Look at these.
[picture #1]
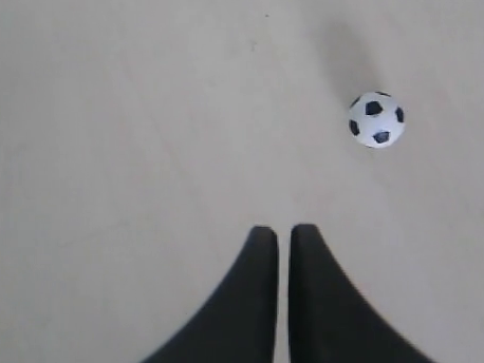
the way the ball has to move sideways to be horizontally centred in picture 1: left.
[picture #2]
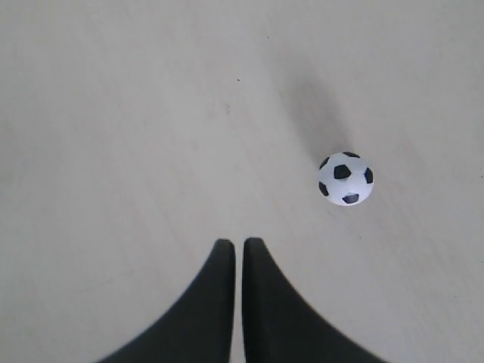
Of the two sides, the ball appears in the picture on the right.
